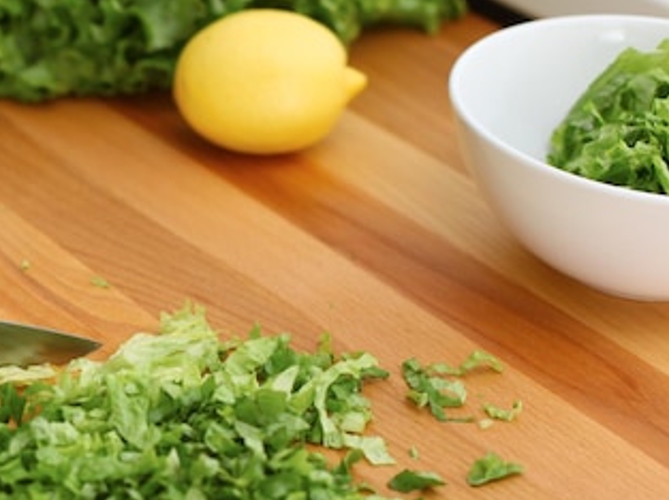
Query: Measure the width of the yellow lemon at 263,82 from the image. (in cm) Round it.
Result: 7 cm
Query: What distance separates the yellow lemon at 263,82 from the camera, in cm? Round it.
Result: 111 cm
